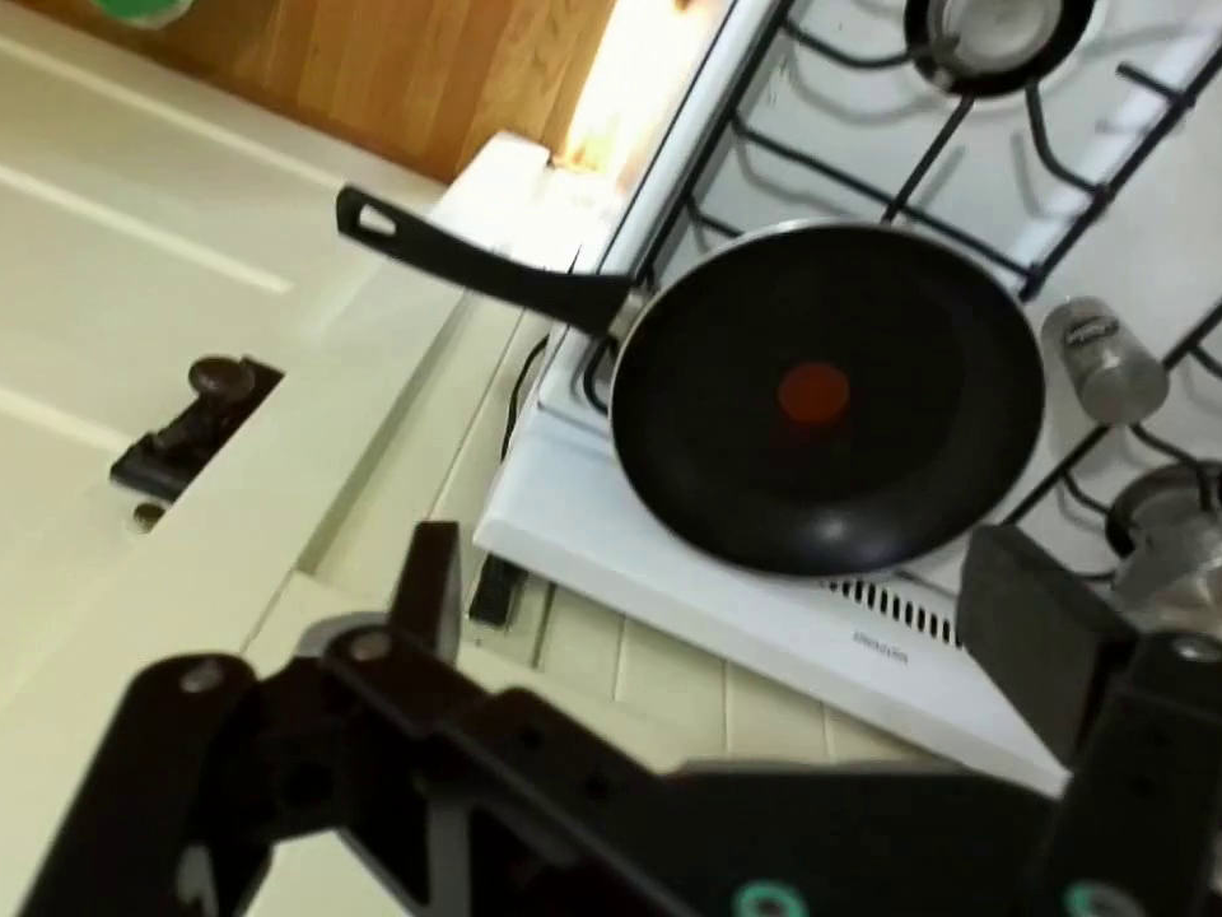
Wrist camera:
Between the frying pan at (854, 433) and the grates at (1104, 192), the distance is 0.206 m.
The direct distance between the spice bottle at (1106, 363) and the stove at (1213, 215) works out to 0.133 m.
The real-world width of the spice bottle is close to 0.047 m.
